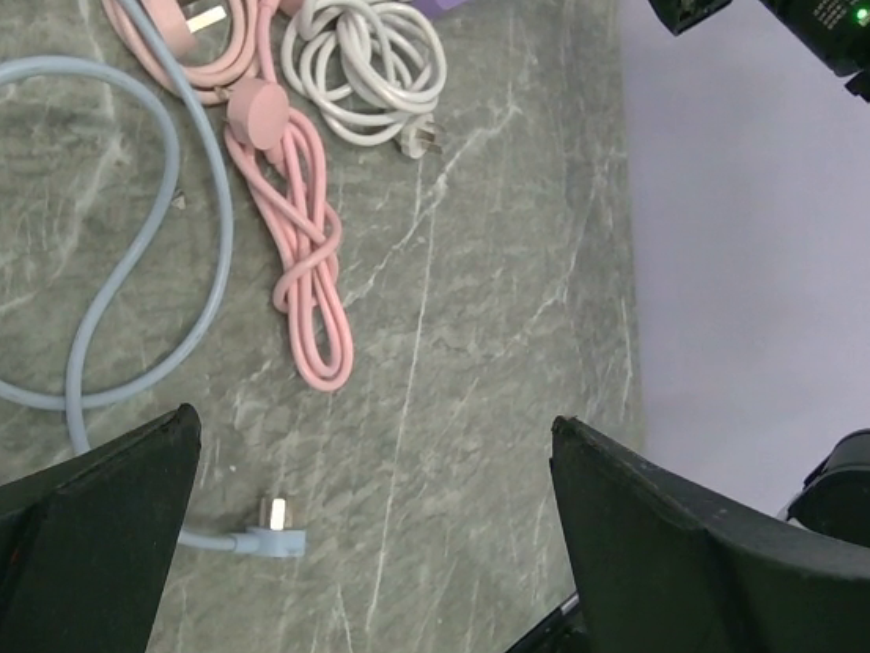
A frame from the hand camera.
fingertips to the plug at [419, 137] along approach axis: 326 mm.
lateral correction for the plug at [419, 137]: Right.
